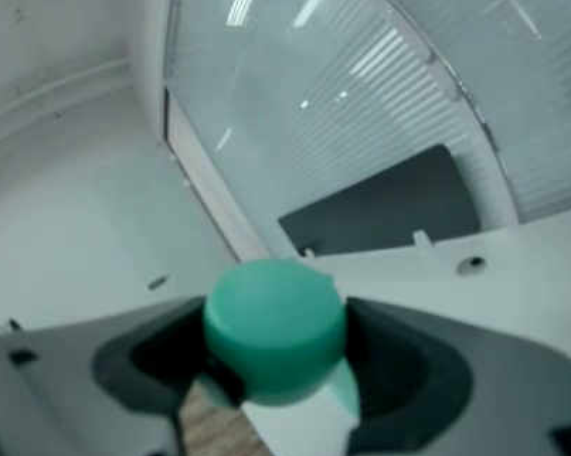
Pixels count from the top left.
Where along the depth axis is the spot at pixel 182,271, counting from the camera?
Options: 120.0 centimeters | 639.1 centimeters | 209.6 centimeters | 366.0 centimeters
209.6 centimeters
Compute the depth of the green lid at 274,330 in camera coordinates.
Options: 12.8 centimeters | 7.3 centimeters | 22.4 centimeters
7.3 centimeters
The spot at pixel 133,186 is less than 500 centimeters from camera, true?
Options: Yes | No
Yes
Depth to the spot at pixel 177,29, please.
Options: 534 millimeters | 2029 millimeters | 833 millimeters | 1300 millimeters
833 millimeters
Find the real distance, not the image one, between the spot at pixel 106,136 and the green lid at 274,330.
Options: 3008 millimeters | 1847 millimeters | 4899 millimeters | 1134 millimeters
3008 millimeters
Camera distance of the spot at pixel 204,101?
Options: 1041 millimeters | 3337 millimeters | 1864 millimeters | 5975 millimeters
1041 millimeters
